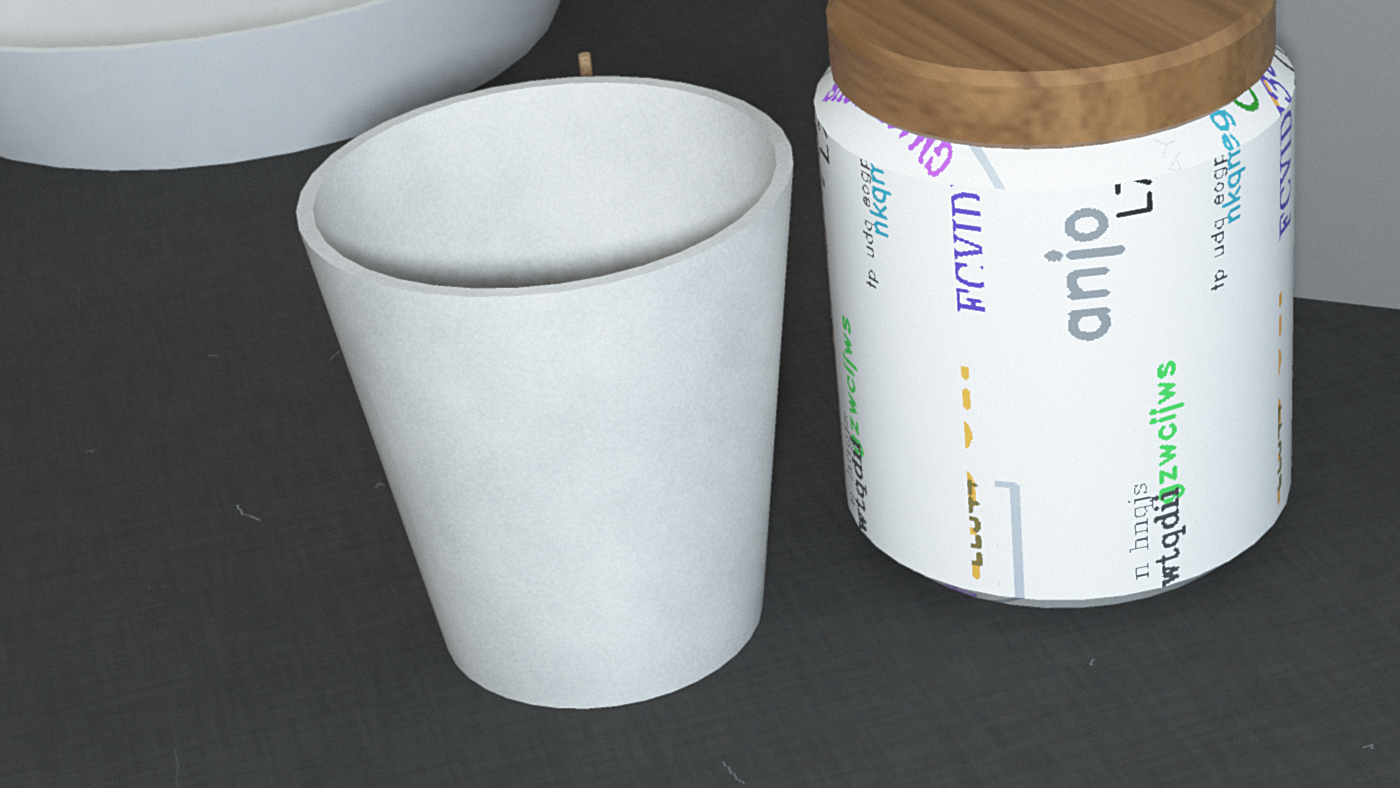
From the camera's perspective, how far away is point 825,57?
781mm

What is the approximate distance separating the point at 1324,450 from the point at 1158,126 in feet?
0.388

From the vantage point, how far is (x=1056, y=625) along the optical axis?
535mm

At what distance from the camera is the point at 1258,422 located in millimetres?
530

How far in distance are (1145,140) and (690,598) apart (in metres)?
0.117

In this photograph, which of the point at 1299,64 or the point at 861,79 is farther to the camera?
the point at 1299,64

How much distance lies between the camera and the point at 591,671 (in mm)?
521

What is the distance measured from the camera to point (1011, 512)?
0.524 metres

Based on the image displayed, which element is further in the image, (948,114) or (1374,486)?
(1374,486)

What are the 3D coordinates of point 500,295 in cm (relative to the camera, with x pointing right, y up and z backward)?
(-3.3, 1.6, -46.8)

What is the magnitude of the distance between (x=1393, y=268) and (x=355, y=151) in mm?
240

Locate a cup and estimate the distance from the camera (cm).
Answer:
[574, 397], 48.1 cm

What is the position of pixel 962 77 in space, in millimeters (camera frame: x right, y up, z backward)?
(46, 55, -488)

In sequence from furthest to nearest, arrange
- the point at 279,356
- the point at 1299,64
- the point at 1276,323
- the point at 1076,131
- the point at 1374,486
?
the point at 279,356, the point at 1299,64, the point at 1374,486, the point at 1276,323, the point at 1076,131

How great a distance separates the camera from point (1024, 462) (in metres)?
0.518

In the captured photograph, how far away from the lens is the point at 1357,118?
1.999ft

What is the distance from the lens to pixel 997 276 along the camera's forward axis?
1.640ft

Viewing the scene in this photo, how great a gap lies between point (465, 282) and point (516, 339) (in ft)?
0.262
